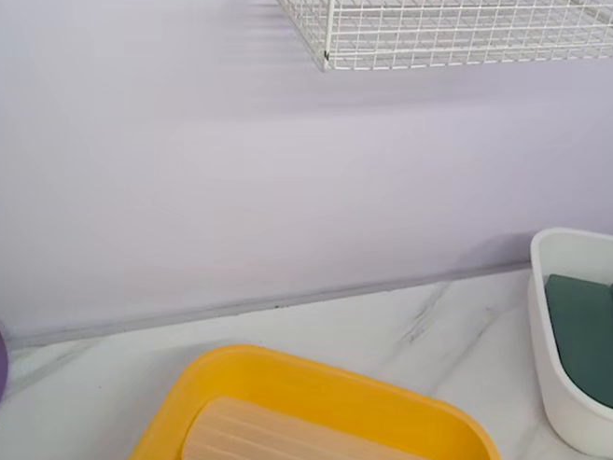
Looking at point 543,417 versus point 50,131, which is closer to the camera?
point 50,131

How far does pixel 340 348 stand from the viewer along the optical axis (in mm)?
629

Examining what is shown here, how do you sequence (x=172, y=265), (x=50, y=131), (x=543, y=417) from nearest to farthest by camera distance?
(x=50, y=131) → (x=543, y=417) → (x=172, y=265)

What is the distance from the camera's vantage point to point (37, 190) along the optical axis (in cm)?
54.9

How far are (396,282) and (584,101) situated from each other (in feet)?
0.921

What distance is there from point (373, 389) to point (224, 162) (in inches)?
9.17

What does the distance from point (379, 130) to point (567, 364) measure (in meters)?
0.275

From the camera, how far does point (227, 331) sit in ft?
2.082

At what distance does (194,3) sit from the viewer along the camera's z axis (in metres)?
0.498

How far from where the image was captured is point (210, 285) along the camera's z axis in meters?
0.658

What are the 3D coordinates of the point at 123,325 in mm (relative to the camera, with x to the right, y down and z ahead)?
(-184, 88, 644)

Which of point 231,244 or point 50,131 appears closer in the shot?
point 50,131

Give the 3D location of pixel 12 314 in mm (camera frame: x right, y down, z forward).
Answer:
(-279, 74, 608)

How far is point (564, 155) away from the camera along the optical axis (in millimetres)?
709

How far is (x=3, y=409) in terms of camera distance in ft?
1.786

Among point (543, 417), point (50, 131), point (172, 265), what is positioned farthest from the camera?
point (172, 265)

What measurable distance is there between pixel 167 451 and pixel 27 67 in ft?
0.973

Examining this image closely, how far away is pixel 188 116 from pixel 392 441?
1.015 feet

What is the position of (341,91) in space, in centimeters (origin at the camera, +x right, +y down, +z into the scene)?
(3.2, -12.2, 58.1)

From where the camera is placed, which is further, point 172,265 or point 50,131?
point 172,265

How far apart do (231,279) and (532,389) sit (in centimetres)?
31.4

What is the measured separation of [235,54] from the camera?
0.531 meters

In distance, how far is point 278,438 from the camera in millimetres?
519
